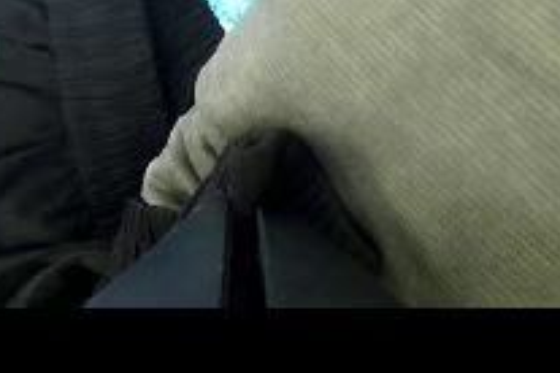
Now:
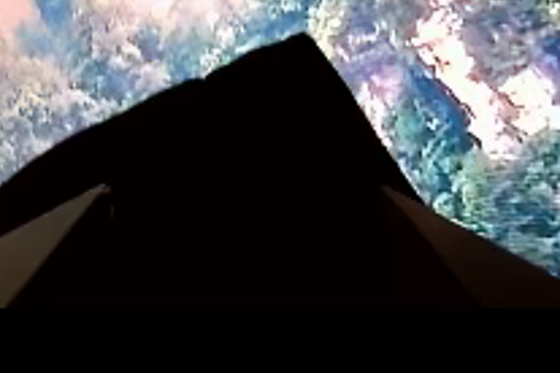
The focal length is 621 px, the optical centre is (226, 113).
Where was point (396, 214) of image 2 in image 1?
on the gripper
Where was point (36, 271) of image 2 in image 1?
on the gripper
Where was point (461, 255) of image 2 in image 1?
on the gripper
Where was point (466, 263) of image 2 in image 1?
on the gripper
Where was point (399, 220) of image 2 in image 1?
on the gripper
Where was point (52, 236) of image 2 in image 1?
on the gripper
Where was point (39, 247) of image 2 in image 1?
on the gripper
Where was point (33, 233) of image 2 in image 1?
on the gripper
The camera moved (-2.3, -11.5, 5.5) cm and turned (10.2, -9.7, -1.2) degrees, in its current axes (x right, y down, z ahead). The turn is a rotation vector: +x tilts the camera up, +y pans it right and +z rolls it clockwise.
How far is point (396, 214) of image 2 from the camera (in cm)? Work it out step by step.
Match in image 1: it moves with the camera, so can't triangulate
Estimated depth: about 15.2 cm
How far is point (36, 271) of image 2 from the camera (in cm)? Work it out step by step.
Match in image 1: it moves with the camera, so can't triangulate
Estimated depth: about 12.2 cm
